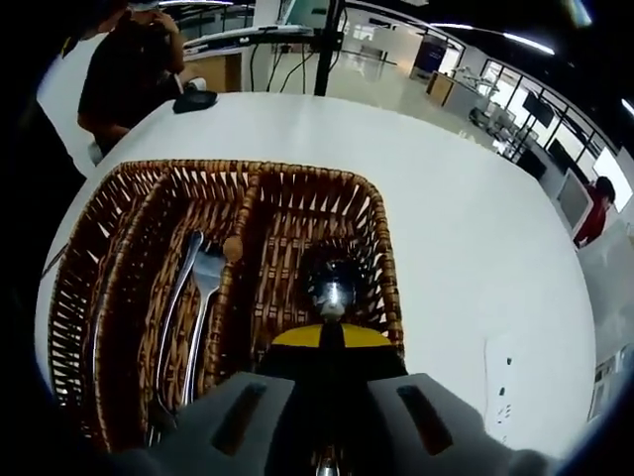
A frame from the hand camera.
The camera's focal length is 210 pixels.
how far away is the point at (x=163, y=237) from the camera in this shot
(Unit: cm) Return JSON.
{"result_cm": 13.1}
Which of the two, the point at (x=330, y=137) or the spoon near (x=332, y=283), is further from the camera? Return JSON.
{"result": "point at (x=330, y=137)"}
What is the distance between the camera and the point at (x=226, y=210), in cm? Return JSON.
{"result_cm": 16.2}
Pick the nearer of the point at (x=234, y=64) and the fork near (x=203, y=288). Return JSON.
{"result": "fork near (x=203, y=288)"}
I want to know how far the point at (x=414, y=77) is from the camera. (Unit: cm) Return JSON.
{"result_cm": 457.9}
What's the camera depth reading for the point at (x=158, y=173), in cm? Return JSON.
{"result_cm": 13.1}
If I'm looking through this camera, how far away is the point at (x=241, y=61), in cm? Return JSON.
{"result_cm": 119.3}
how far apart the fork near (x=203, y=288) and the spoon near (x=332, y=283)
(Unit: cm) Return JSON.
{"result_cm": 8.6}
